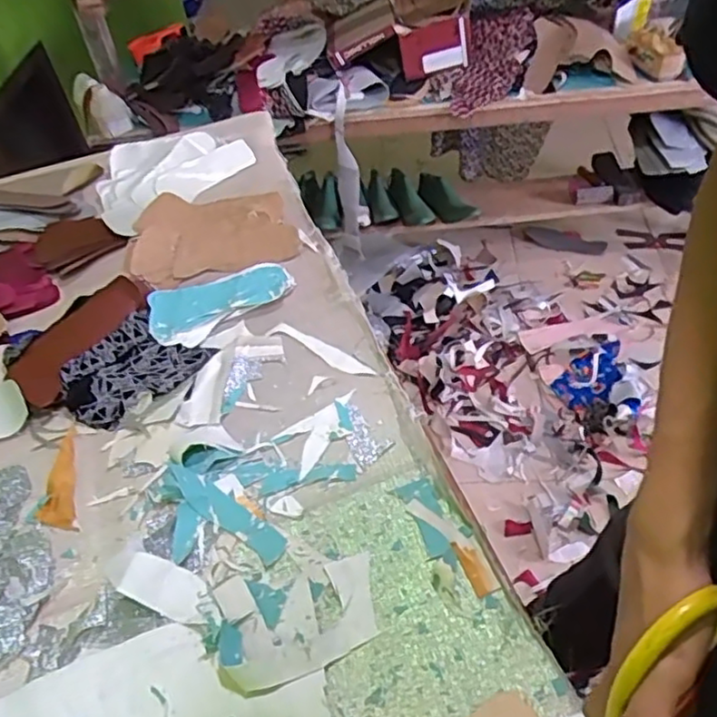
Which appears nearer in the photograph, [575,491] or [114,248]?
[114,248]

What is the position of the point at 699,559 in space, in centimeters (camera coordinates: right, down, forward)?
(18.3, 10.8, 35.8)

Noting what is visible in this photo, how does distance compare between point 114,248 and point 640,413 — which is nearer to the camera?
point 114,248

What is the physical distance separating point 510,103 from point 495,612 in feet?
3.62

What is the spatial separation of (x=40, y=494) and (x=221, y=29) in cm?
128.4

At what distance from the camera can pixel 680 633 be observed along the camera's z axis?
341 mm

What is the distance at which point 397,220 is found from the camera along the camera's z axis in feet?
5.65

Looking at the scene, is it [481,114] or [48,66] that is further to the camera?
[48,66]

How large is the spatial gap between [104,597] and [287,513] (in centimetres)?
17.1

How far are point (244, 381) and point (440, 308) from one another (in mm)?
1169

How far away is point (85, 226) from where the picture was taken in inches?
36.31

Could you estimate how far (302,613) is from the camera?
1.819 feet

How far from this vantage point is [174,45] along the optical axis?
135.2 centimetres

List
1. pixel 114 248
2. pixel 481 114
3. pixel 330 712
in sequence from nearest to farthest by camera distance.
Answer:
pixel 330 712 → pixel 114 248 → pixel 481 114

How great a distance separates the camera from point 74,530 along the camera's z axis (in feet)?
2.06

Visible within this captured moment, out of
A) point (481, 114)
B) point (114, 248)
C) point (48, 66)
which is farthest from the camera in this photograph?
point (48, 66)

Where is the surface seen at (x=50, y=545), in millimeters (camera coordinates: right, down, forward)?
(-284, 173, 612)

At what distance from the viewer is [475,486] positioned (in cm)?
148.1

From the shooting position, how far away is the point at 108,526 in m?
0.63

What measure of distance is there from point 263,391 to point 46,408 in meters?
0.23

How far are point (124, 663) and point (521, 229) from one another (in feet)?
6.00

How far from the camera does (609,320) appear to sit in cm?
178.5

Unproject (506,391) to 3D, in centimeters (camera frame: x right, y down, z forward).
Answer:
(36.7, 8.2, 164.6)
